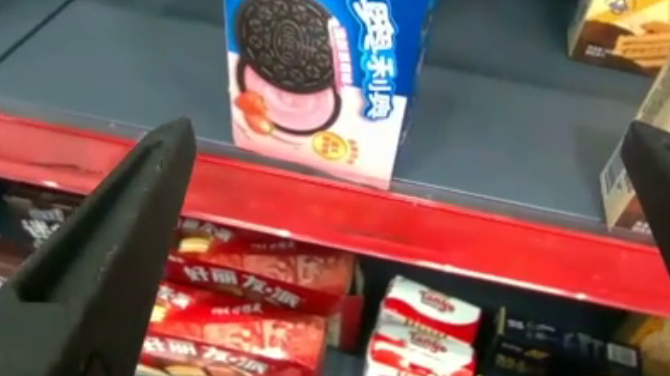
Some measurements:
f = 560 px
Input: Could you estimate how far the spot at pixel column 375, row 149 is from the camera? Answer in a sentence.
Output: The camera is separated from the spot at pixel column 375, row 149 by 0.308 m.
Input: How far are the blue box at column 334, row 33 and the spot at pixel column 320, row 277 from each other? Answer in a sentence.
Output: The distance from the blue box at column 334, row 33 to the spot at pixel column 320, row 277 is 0.432 m.
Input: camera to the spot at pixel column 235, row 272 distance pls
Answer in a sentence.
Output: Measured from the camera, the spot at pixel column 235, row 272 is 0.666 m away.
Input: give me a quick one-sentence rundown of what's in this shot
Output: A gripper's black fingers frame store-style shelves with a red front edge, holding a blue and pink cookie box on top and red and white snack packages below.
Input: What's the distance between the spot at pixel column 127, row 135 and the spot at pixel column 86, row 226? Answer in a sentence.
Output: Measured in 3D, the distance from the spot at pixel column 127, row 135 to the spot at pixel column 86, row 226 is 0.272 m.
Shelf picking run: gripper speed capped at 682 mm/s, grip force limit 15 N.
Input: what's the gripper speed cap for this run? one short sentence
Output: The gripper speed is capped at 682 mm/s.
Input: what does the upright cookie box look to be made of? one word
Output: Cardboard
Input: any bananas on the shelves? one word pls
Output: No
